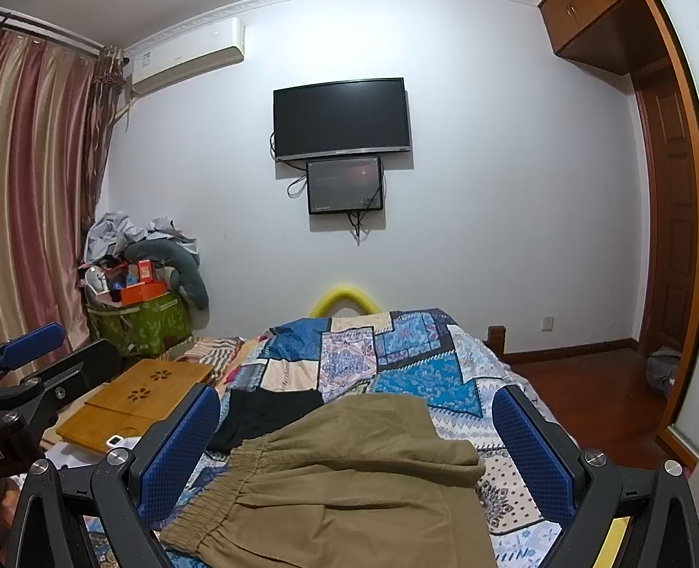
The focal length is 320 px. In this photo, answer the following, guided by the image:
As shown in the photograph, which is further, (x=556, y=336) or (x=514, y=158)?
(x=556, y=336)

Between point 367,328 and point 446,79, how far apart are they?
1.53 metres

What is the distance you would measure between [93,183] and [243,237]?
1231mm

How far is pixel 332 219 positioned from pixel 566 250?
146.6cm

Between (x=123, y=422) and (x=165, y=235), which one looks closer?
(x=123, y=422)

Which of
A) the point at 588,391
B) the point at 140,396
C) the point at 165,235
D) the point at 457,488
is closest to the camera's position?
the point at 457,488

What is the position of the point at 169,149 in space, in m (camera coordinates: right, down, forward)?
(-1.193, -0.905, 1.784)

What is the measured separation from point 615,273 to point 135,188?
3.39 meters

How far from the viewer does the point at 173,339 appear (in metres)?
1.56

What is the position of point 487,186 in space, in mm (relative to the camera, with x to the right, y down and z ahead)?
(786, -566, 1682)

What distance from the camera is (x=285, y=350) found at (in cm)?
99.0

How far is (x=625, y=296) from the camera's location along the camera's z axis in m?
1.72

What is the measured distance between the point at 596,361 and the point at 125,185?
11.555 ft

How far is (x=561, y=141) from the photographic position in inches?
62.13

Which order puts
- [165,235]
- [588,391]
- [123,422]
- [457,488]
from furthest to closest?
[165,235]
[588,391]
[123,422]
[457,488]

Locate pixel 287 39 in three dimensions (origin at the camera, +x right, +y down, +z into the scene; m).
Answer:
(-0.391, -1.543, 1.590)

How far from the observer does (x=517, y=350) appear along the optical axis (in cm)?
185.9

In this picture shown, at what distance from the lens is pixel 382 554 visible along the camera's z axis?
23.8 cm

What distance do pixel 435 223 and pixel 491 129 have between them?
681mm

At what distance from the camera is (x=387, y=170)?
1714 millimetres

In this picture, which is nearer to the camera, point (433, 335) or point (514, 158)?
point (433, 335)

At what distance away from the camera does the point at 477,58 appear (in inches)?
60.06

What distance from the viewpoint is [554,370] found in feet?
5.62
